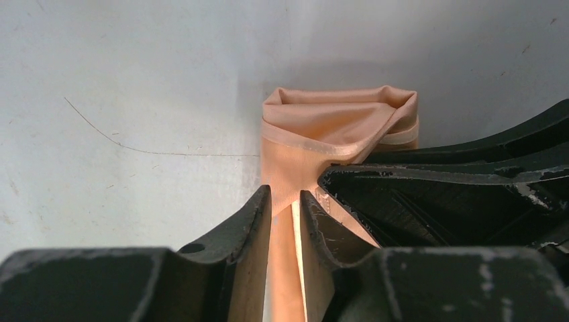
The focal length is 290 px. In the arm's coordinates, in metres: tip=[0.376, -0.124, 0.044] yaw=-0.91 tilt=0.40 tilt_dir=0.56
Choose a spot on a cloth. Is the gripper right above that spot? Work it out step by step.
Cloth: at (325, 127)
Spot straight below the gripper: (282, 186)
Gap right in the image ≈ 0.022 m
Gap up in the image ≈ 0.033 m
Image right, in the arm's axes = (cos(yaw), sin(yaw)) = (cos(-0.91), sin(-0.91)) = (0.614, -0.790)
Image up, in the arm's axes = (-sin(yaw), cos(yaw)) = (0.790, 0.614)
Move = gap right × image right + gap up × image up = 0.022 × (0.614, -0.790) + 0.033 × (0.790, 0.614) = (0.040, 0.003) m
New position = tip + move = (0.376, -0.124) + (0.040, 0.003) = (0.416, -0.121) m
Distance to move = √(0.040² + 0.003²) = 0.040 m
Lined up (within 0.02 m)? 0.040 ≥ 0.02, so no
